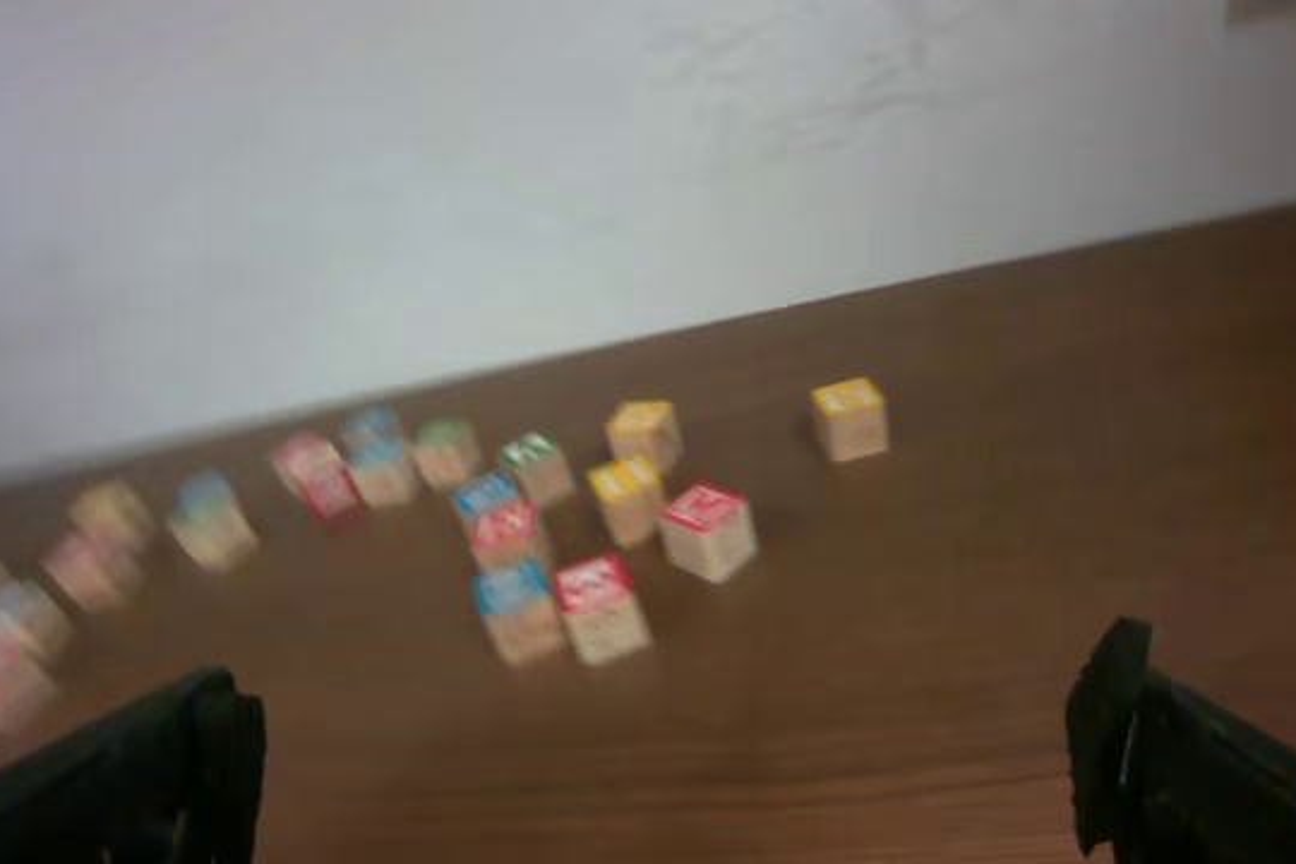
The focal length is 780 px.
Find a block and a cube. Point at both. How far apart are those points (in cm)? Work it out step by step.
Block: pixel (706, 519), depth ≈ 35.7 cm
Cube: pixel (594, 586), depth ≈ 33.7 cm
Gap in the image plane ≈ 5.7 cm
Depth gap = 35.7 − 33.7 = 2.0 cm
Total distance = √(gap in the image plane² + depth gap²) = √(5.7² + 2.0²) = 6.0 cm
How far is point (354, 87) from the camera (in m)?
0.550
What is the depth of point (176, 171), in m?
0.589
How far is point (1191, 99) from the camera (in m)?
0.518
